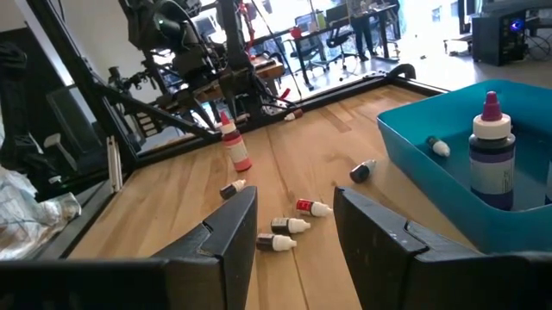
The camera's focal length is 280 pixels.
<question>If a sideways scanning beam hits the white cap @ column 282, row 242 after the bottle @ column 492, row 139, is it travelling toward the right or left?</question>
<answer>left</answer>
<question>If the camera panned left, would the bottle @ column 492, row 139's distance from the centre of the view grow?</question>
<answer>yes</answer>
